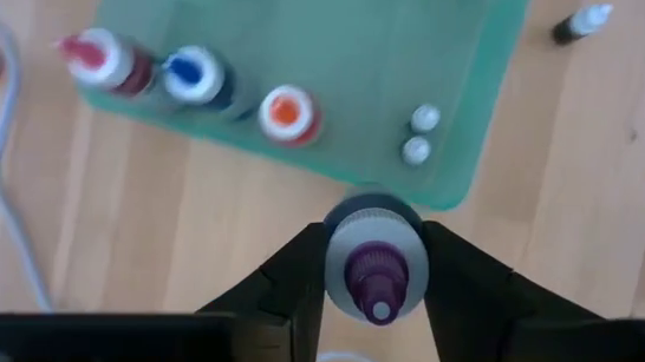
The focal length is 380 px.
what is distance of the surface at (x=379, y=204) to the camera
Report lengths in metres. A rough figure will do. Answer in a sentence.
Measured from the camera, the surface at (x=379, y=204) is 0.11 m away.

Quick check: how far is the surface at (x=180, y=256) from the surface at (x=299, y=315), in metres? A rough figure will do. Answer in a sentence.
Going straight from the surface at (x=180, y=256) to the surface at (x=299, y=315) covers 0.27 m.

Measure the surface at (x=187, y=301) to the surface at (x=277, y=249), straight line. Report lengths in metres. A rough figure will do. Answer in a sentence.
The surface at (x=277, y=249) lies at a distance from the surface at (x=187, y=301) of about 0.09 m.

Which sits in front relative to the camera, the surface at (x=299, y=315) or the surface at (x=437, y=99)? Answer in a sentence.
Looking at the surface at (x=299, y=315) and the surface at (x=437, y=99), the camera sits closer to the surface at (x=299, y=315).

